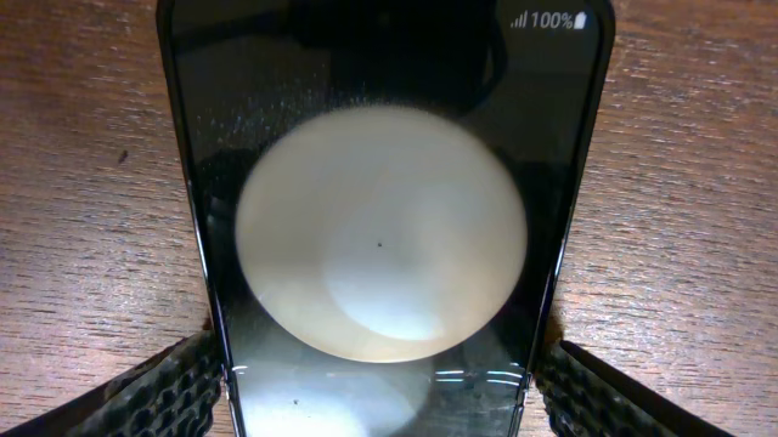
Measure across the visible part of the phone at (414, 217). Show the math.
Physical span ≈ 7.4 cm
Endpoints: (193, 217), (570, 217)
Span in pixels = 570 - 193 = 377 px
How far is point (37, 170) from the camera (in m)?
0.079
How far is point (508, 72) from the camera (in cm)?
6.6
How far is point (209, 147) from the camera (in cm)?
7.0
